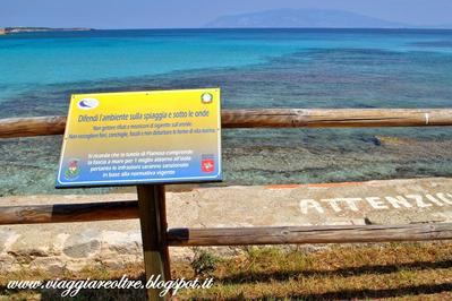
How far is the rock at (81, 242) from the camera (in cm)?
383.4
